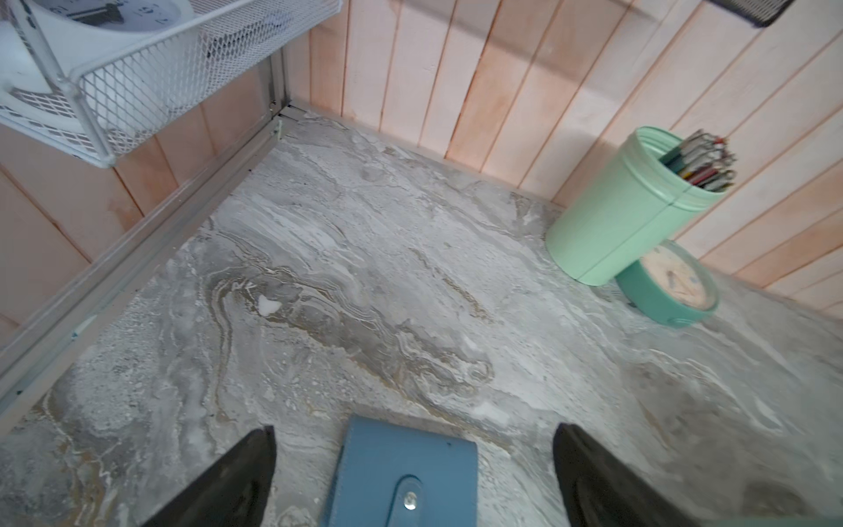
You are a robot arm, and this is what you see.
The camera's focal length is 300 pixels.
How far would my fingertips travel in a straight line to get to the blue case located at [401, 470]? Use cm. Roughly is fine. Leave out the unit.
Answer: 16
